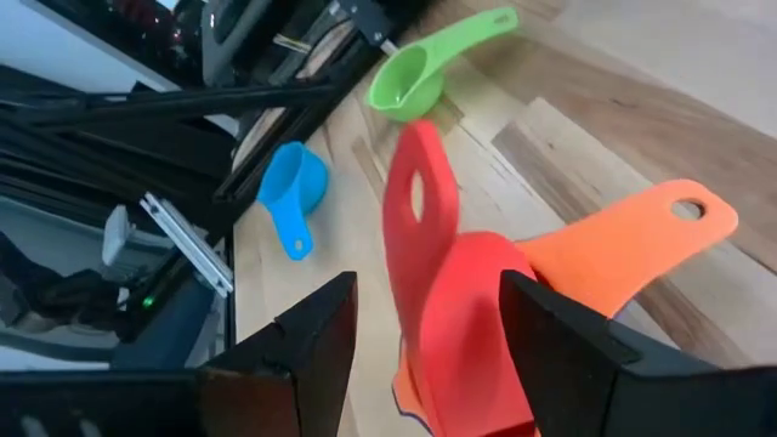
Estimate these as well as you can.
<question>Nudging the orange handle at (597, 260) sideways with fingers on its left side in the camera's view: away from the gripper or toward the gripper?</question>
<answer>away from the gripper</answer>
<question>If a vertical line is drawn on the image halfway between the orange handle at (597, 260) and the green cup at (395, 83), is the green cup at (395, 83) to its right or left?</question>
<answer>left</answer>
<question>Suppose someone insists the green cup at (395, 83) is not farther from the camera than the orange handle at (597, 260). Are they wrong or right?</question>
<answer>wrong</answer>
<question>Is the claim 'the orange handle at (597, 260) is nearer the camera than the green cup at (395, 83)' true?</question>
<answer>yes</answer>
